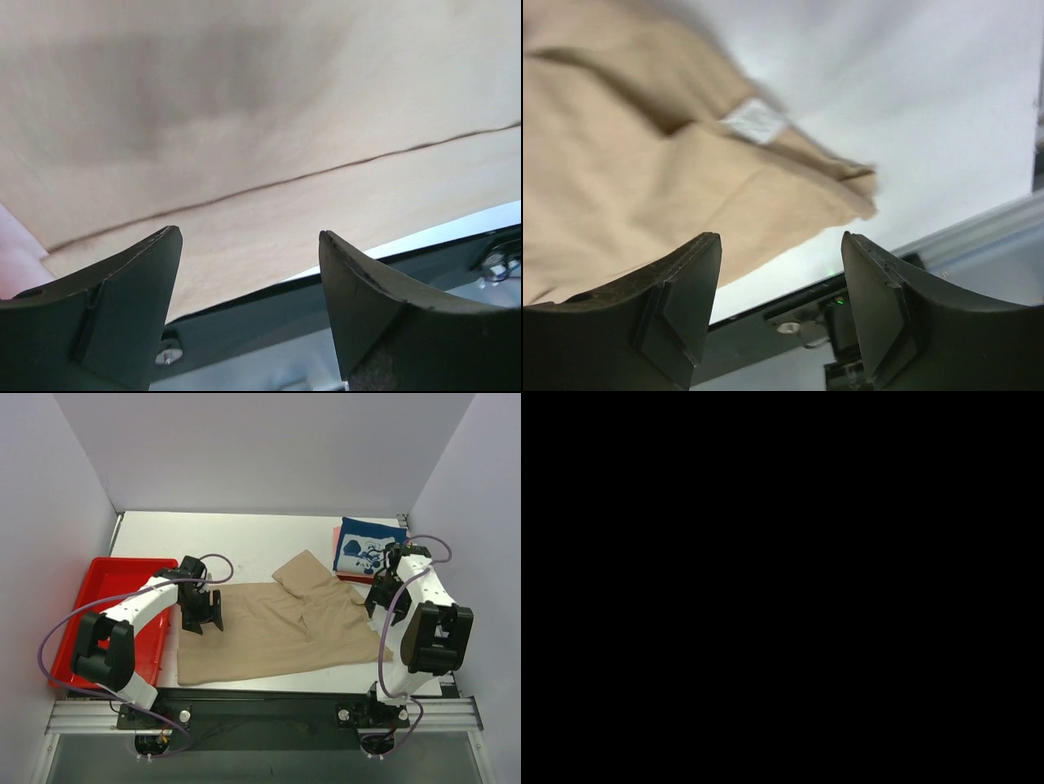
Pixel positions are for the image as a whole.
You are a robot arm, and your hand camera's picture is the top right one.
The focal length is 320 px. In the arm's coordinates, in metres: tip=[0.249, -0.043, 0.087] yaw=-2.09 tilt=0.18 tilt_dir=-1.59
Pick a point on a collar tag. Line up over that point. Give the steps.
Collar tag: pixel (753, 121)
Spot straight below the gripper: (756, 134)
Offset right in the image ~ -0.001 m
Offset up in the image ~ 0.010 m
Image right, in the arm's axes = (cos(yaw), sin(yaw)) = (cos(-2.09), sin(-2.09)) = (-0.496, -0.868)
Image up, in the arm's axes = (-sin(yaw), cos(yaw)) = (0.868, -0.496)
Move = offset right * image right + offset up * image up = -0.001 * (-0.496, -0.868) + 0.010 * (0.868, -0.496) = (0.009, -0.004) m
Goal = tip + move = (0.249, -0.043) + (0.009, -0.004) = (0.258, -0.047) m
Length of the move = sqrt(0.009**2 + (-0.004)**2) = 0.010 m
Lined up before moving (within 0.02 m)? 0.010 < 0.02, so yes
